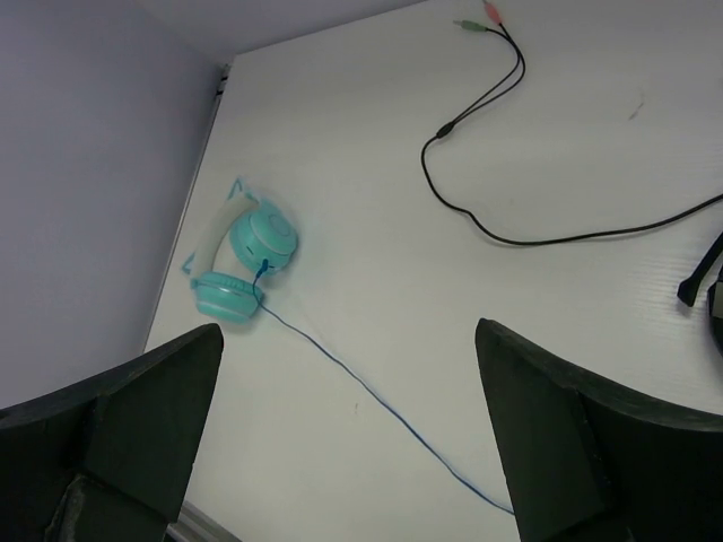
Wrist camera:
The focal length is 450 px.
Prompt: Is the ear cup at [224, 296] narrow enough for the jaws at an opening of 10cm?
Response: yes

Prompt: In the camera's frame, what displacement brings the turquoise over-ear headphones at [260, 230] to where the ear cup at [224, 296] is? Give left/right, up/down and forward/back. Use cm.
Response: left: 4.6cm; down: 7.8cm; forward: 1.0cm

